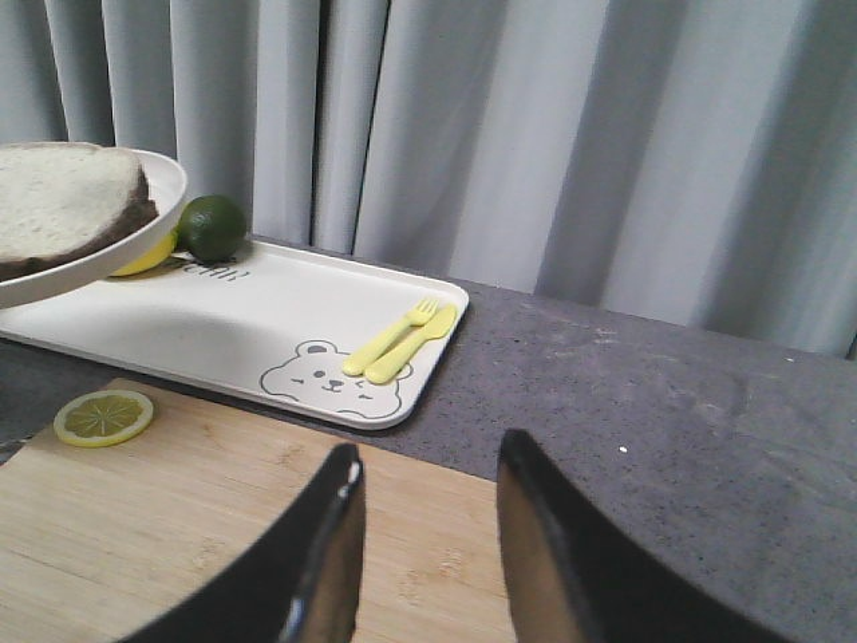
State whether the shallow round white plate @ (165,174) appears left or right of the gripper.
Left, no doubt.

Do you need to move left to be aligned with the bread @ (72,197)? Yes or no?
yes

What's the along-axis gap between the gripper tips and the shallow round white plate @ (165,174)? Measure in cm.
Estimated 34.8cm.

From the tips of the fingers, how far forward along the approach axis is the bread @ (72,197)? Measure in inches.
The bread @ (72,197): 11.4in.

